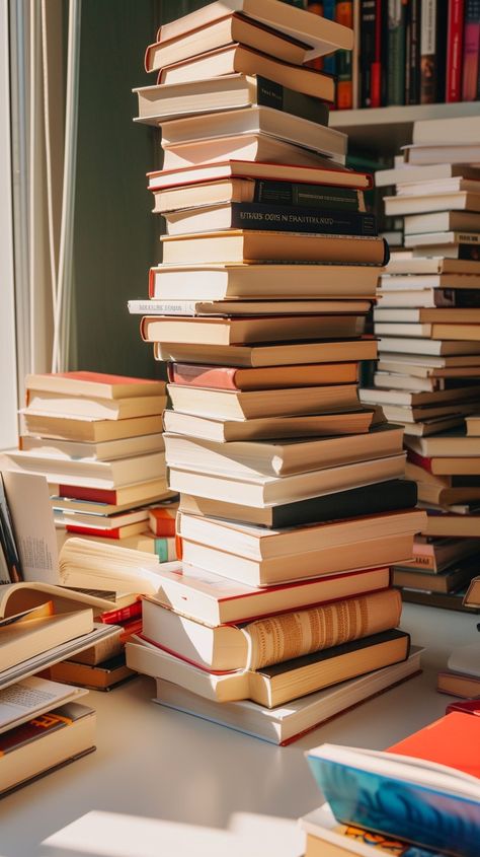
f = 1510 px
How long is the book seen at <275, 674> in actual size?
a: 0.5 feet
b: 0.8 feet
b
Give the true size of the black book seen at <316, 505> along its longest axis.
a: 0.4 feet
b: 0.7 feet
c: 1.3 feet
d: 0.2 feet
b
So how far away from us is the dark blue book spine seen at <302, 220> in this picture?
a: 4.5 feet
b: 3.1 feet
a
What is the distance between the camera and the book seen at <275, 674>?
a: 4.2 feet
b: 2.9 feet
c: 6.1 feet
d: 8.9 feet
a
I'd like to know the distance between the book seen at <275, 674> and the black book seen at <316, 505>.
a: 0.4 feet
b: 0.8 feet
c: 0.5 feet
c
